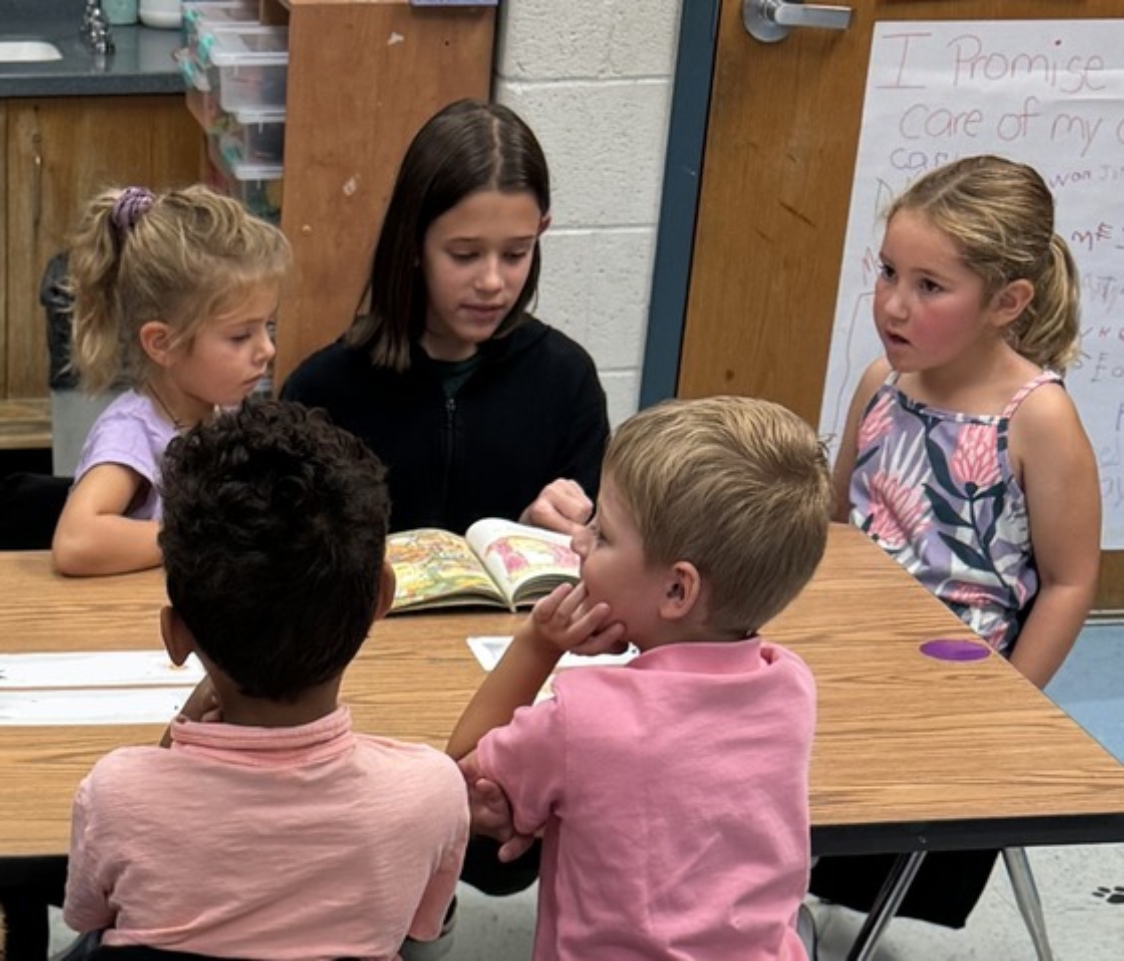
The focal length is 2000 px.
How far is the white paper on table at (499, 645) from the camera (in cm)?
211.1
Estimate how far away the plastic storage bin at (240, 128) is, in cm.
321.9
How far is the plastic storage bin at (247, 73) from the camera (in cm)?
316.4
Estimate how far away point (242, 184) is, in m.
3.291
